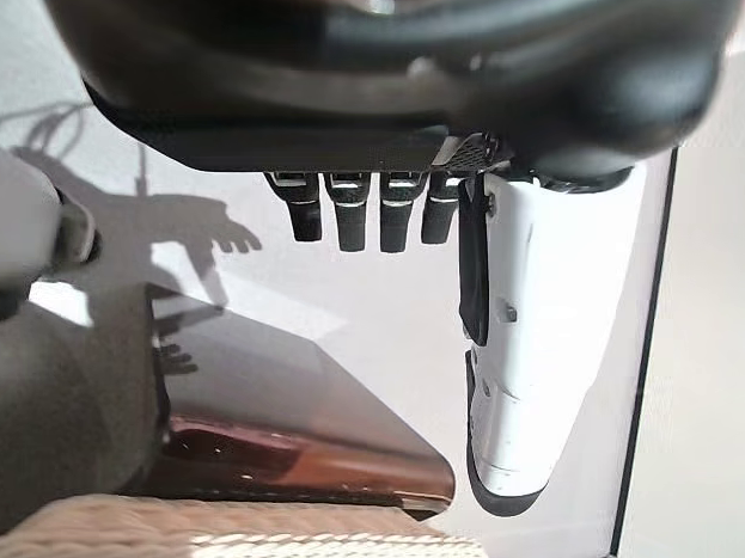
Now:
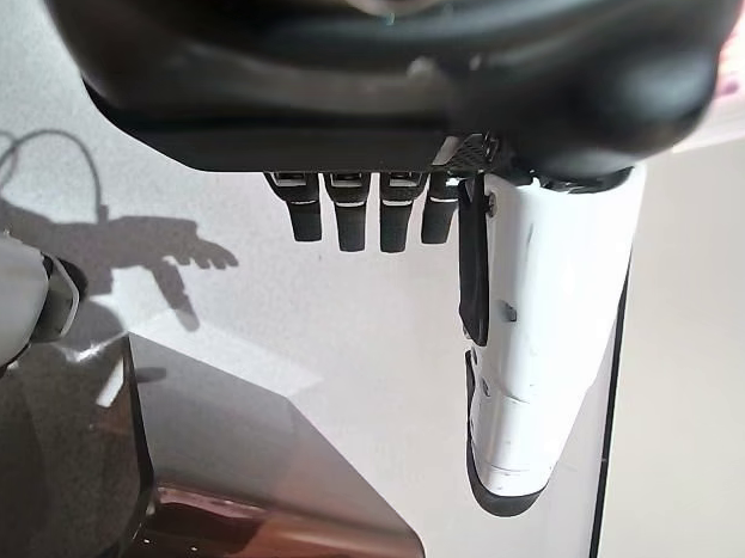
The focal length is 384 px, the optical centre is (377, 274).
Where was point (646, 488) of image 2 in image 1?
[688, 417]
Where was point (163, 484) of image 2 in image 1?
[181, 414]
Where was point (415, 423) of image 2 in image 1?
[446, 363]
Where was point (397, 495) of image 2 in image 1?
[432, 431]
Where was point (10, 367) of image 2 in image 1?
[42, 323]
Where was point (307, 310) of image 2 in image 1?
[328, 254]
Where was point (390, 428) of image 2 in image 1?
[421, 368]
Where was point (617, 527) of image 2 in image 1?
[657, 456]
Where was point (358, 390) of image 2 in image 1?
[386, 332]
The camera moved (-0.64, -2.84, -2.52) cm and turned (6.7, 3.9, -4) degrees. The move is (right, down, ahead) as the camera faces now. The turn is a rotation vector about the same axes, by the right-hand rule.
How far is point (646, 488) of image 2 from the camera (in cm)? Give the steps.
Same point in image 1: (688, 417)
Lens distortion: small
Without the rotation = (688, 417) rotated by (-6.7, -3.9, 4) degrees = (650, 483)
Shift in y = 483 - 488 = -5 px, too small to triangulate
Depth by eye ~ 109.2 cm
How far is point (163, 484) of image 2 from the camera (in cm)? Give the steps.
Same point in image 1: (181, 414)
Lens distortion: small
Without the rotation = (181, 414) rotated by (-6.7, -3.9, 4) degrees = (124, 458)
Shift in x = 124 - 163 = -39 px
Pixels from centre = 124 - 377 = -253 px
Depth = (focal length * move right - pixels from centre * move ahead) / shift = (384 * (-0.64) - (-253) * (-2.52)) / (-39) = (-245.76 - 637.56) / (-39) = -883.32 / (-39) = 22.6 cm
